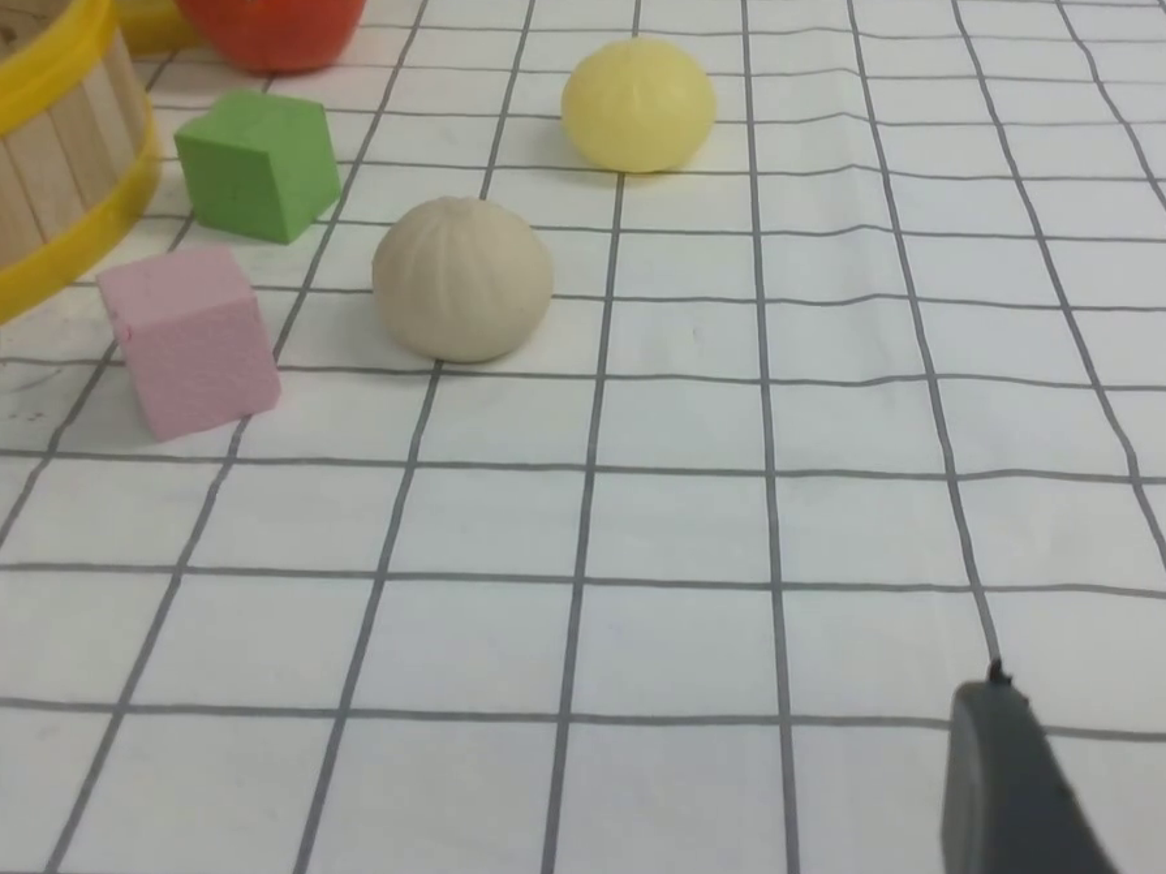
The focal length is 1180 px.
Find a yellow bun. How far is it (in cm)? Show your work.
Pixel: (636, 93)
Endpoints: (562, 105), (715, 105)
Size in pixels = 715 - 562 = 153 px
Real size ≈ 5.4 cm
Depth = focal length * real size / size in pixels = 1180 * 5.4 / 153 = 41.6 cm
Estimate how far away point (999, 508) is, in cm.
30.6
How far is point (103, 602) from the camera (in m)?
0.282
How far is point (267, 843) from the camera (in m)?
0.237
